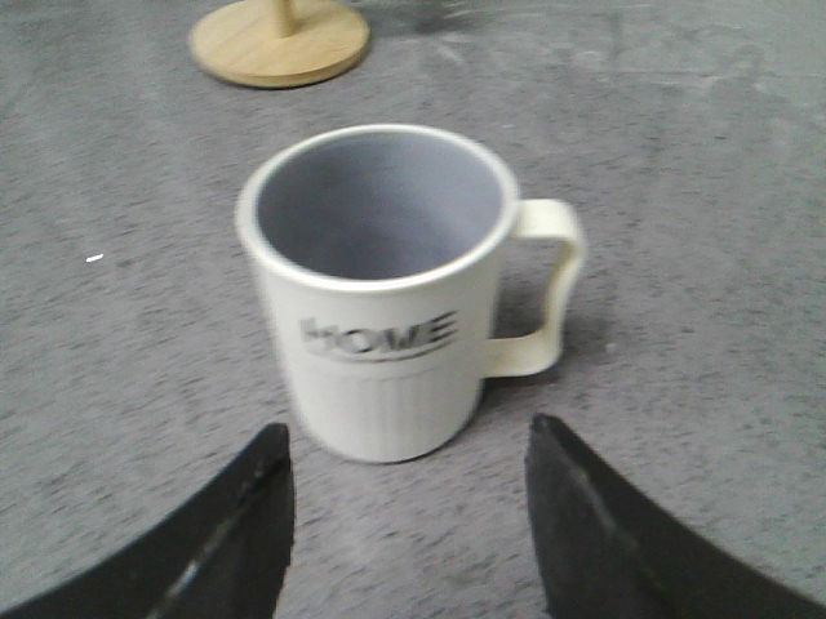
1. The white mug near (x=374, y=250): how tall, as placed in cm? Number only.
9.6
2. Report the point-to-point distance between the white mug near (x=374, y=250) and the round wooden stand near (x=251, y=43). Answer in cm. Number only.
29.0
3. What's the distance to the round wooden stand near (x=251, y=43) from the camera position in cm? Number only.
46.0
